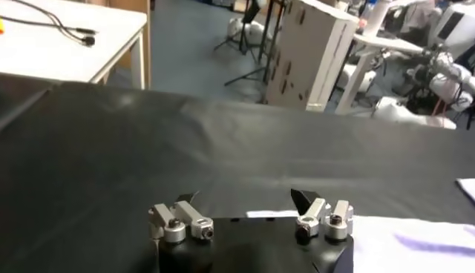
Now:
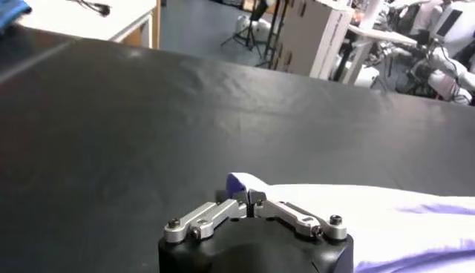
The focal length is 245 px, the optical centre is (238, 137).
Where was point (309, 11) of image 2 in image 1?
[309, 19]
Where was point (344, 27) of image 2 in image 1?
[349, 38]
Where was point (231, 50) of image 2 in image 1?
[224, 55]
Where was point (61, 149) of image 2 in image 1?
out of view
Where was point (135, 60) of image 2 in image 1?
[126, 110]
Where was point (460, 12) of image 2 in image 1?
[462, 15]
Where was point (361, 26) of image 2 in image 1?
[364, 34]
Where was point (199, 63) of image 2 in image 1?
[203, 107]
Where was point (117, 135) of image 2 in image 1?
[108, 251]
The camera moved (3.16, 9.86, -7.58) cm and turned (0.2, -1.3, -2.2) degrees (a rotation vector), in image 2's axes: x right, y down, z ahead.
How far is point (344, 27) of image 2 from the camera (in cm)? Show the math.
Same point in image 1: (349, 38)
Lens distortion: small
Without the rotation = (349, 38) rotated by (-0.2, 1.3, 2.2) degrees = (359, 42)
Parallax in x = 359 − 344 = 15 px
Pixels from centre = 359 − 238 = 121 px
Depth = (focal length × move right − pixels from centre × move ahead) / parallax = (245 × 3.16 − 121 × (-7.58)) / 15 = (774.2 − (-917.18)) / 15 = 1691.38 / 15 = 112.8 cm
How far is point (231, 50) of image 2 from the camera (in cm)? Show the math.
Same point in image 1: (224, 55)
Lens distortion: small
Without the rotation = (224, 55) rotated by (-0.2, 1.3, 2.2) degrees = (233, 56)
Parallax in y = 56 − 50 = 6 px, too small to triangulate
Depth ≈ 312.8 cm
